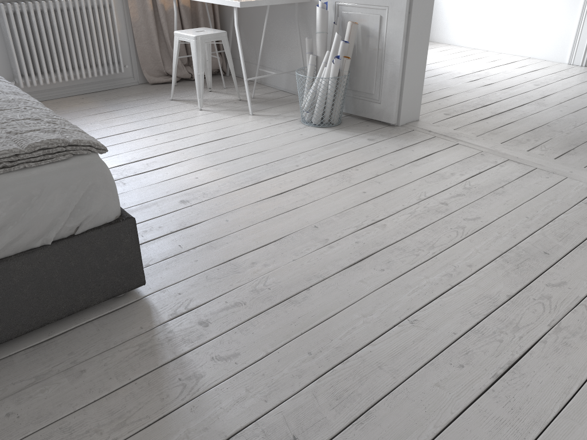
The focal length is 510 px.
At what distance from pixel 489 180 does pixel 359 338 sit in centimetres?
152

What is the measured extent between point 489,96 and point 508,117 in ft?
1.88

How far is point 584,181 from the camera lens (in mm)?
2751

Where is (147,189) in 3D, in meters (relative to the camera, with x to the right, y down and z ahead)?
(-0.76, -0.15, 2.64)

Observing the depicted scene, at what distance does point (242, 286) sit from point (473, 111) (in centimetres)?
275

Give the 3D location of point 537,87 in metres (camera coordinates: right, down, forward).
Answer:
(2.18, -1.17, 4.54)

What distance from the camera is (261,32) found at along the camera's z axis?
439 cm

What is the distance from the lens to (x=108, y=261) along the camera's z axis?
1709mm

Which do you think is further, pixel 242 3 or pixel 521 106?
pixel 521 106

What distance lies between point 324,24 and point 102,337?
2620mm

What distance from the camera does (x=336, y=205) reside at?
249cm

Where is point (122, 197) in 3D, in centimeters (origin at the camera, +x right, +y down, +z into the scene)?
(-86, -10, 255)

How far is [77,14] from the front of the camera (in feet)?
12.9

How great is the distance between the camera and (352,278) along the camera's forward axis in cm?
195

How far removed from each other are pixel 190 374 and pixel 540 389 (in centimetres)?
103

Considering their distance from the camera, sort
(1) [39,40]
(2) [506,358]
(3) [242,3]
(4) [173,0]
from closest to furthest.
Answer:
(2) [506,358] → (3) [242,3] → (1) [39,40] → (4) [173,0]

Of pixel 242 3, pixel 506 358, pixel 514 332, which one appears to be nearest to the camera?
pixel 506 358

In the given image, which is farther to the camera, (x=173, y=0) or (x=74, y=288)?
(x=173, y=0)

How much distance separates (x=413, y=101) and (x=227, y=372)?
262cm

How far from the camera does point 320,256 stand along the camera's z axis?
2077 millimetres

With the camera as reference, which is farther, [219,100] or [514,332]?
[219,100]

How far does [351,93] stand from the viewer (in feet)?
12.0

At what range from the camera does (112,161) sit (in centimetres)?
296
